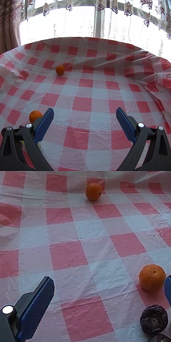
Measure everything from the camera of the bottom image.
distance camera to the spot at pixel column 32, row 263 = 24.0 cm
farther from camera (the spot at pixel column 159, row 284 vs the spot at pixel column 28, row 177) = the spot at pixel column 28, row 177
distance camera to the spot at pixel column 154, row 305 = 17.7 cm
